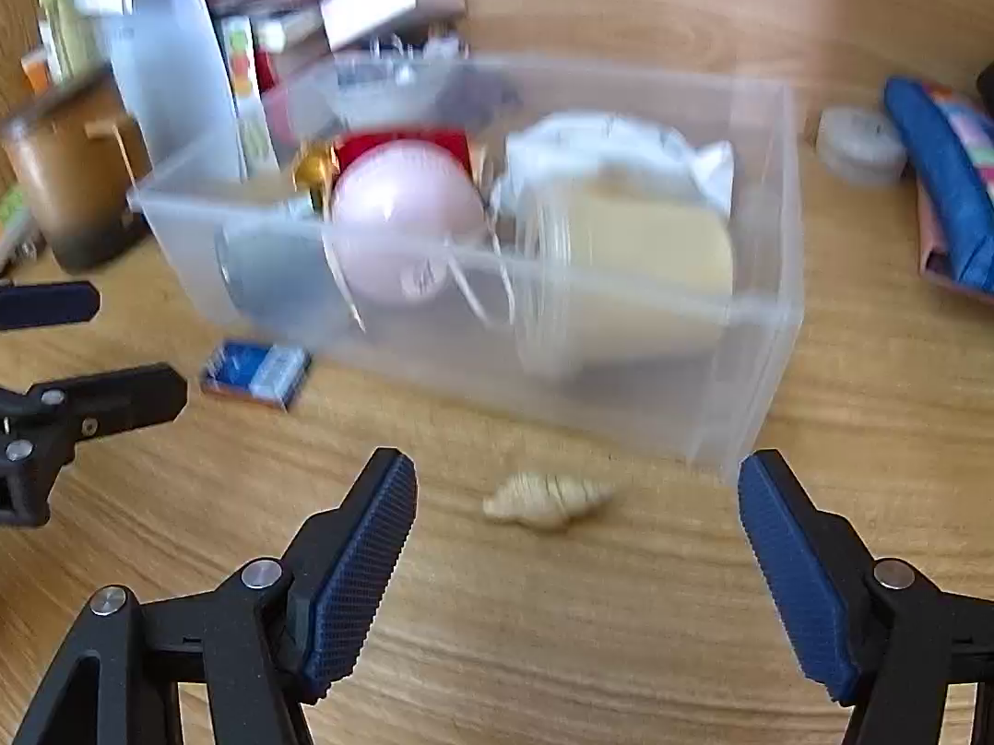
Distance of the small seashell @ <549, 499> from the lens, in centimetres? It's about 16.6 centimetres away.
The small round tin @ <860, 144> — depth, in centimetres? Maybe 31.6 centimetres.
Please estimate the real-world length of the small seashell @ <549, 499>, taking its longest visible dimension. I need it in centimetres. Estimated 3.5 centimetres.
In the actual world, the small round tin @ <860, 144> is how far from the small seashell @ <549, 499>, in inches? Roughly 11.5 inches in a straight line.
